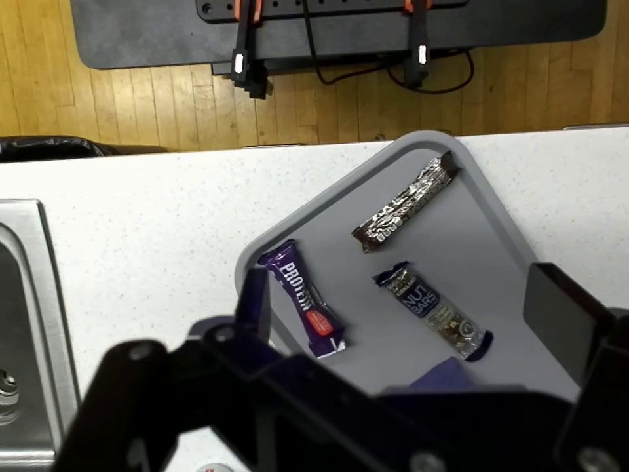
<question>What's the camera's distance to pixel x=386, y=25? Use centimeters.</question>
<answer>53.7 centimeters</answer>
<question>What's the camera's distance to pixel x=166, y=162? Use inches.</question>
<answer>21.4 inches</answer>
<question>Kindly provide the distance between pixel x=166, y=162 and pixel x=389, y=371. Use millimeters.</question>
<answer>364 millimeters</answer>
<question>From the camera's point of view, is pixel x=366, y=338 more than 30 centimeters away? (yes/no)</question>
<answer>yes</answer>
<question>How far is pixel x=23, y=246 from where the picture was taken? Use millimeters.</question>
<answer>567 millimeters</answer>
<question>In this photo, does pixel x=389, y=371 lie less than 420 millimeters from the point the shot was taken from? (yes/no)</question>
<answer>no</answer>
